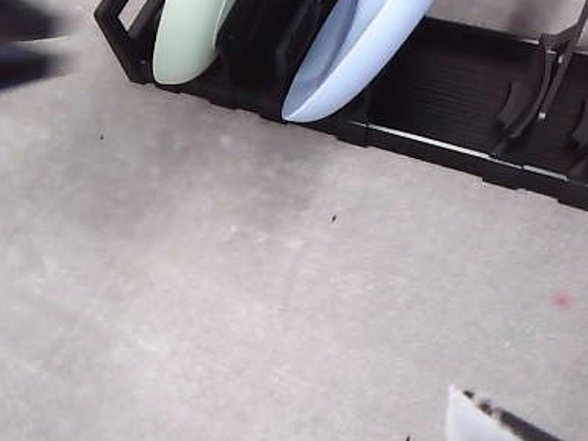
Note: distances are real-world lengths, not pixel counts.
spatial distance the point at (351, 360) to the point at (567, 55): 23.0 cm
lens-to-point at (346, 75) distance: 41.7 cm
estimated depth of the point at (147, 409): 46.3 cm
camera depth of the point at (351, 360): 45.9 cm
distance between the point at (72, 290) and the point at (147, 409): 11.6 cm
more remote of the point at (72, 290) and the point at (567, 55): the point at (72, 290)
